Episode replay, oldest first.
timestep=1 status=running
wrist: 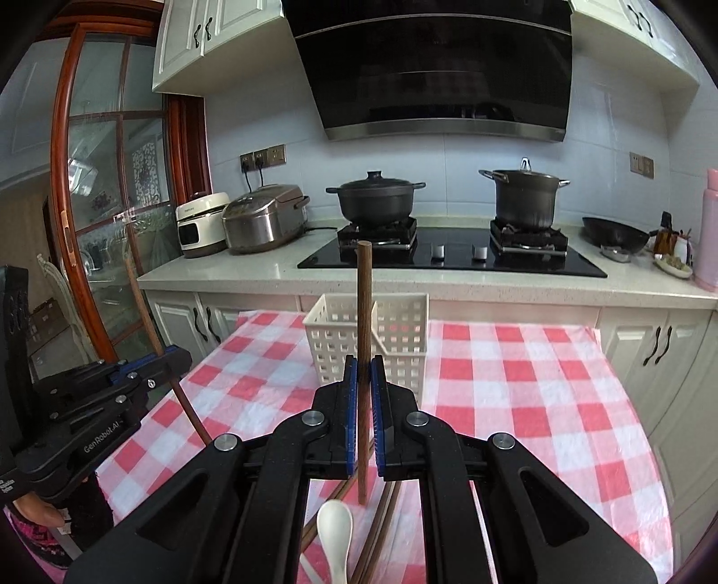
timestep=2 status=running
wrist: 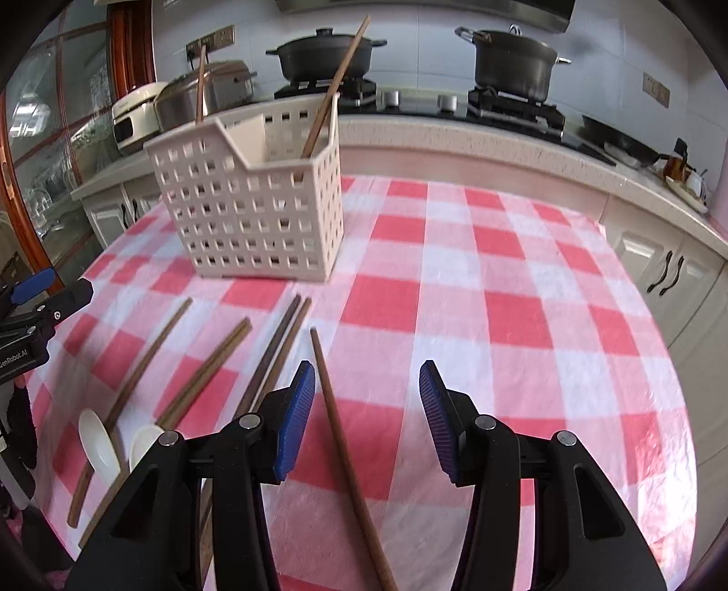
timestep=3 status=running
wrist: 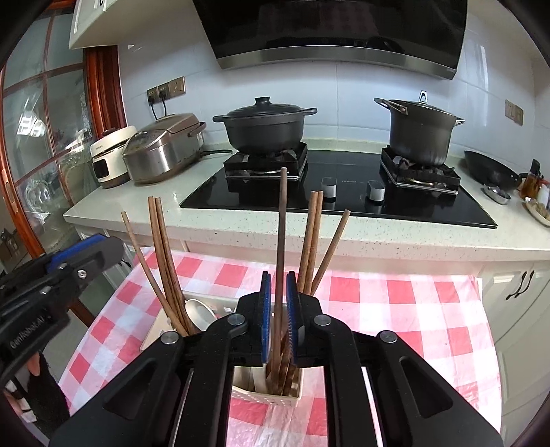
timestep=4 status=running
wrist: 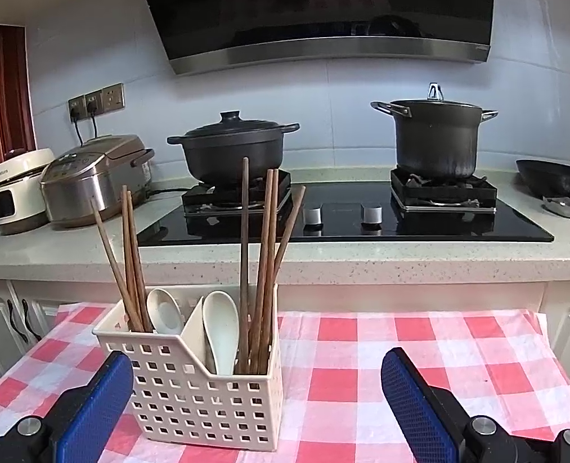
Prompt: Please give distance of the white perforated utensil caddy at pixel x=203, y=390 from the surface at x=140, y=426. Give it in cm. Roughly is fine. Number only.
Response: 11

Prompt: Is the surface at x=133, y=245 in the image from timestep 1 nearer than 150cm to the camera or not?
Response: yes

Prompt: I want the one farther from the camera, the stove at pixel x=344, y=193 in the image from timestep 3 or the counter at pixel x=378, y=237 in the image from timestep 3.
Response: stove

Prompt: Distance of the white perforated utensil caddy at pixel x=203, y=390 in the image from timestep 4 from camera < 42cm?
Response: yes

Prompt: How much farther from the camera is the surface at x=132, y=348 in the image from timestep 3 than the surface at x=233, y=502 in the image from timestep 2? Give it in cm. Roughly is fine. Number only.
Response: 23

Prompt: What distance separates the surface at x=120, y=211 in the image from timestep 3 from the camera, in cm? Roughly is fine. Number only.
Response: 52

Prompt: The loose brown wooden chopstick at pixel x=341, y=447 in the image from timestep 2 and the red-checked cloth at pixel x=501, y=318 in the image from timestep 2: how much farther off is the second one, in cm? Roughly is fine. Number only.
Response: 6

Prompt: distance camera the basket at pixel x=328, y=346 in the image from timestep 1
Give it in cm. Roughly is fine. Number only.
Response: 34

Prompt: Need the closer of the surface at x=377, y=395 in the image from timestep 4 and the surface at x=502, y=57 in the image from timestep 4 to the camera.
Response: surface at x=377, y=395 in the image from timestep 4

